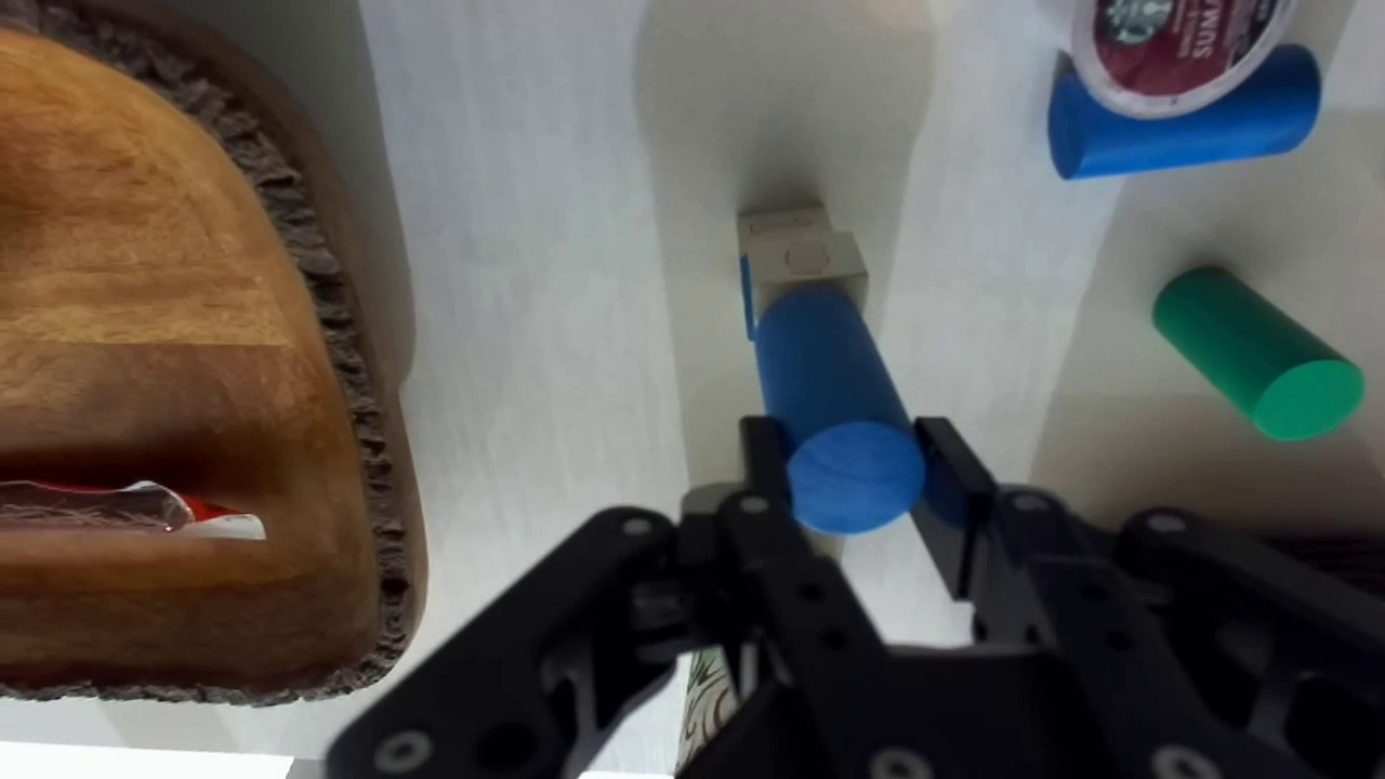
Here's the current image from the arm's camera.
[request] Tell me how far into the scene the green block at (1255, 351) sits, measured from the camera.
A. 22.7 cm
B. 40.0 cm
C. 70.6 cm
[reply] A
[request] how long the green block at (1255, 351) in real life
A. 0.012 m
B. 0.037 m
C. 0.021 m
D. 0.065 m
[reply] D
